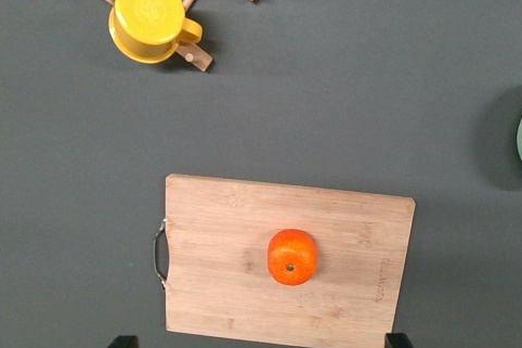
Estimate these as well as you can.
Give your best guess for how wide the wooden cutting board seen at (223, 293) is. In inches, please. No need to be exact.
Best guess: 13 inches.

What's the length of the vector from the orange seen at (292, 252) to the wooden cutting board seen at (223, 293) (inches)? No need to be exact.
6 inches

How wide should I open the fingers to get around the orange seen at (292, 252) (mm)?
The orange seen at (292, 252): about 63 millimetres.

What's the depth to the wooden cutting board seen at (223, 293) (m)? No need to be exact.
It's about 0.60 metres away.

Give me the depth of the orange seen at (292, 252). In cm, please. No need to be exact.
Roughly 52 centimetres.

